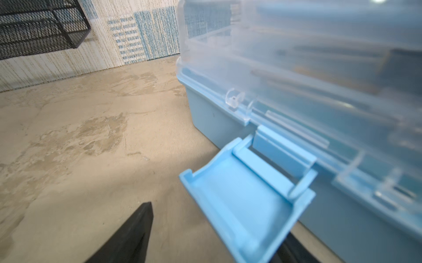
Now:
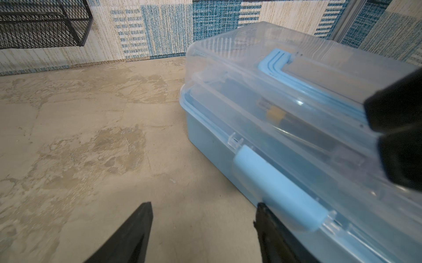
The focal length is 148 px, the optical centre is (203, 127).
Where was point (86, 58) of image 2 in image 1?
[89, 68]
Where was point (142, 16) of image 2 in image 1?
[136, 23]
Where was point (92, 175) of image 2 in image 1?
[70, 158]
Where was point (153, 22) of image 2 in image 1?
[147, 26]
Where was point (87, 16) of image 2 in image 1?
[86, 27]
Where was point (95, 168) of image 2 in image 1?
[74, 151]
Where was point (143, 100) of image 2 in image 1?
[131, 93]
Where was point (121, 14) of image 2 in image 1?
[117, 23]
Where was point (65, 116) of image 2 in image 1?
[60, 112]
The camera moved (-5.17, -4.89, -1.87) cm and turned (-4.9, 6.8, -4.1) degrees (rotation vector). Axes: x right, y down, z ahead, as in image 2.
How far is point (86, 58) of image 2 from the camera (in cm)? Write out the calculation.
Match in image 1: (89, 68)
Lens distortion: small, but non-square pixels can throw off triangulation
Estimated depth ≈ 38.3 cm
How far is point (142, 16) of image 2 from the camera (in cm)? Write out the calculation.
Match in image 1: (136, 23)
Lens distortion: small, but non-square pixels can throw off triangulation
Estimated depth ≈ 36.7 cm
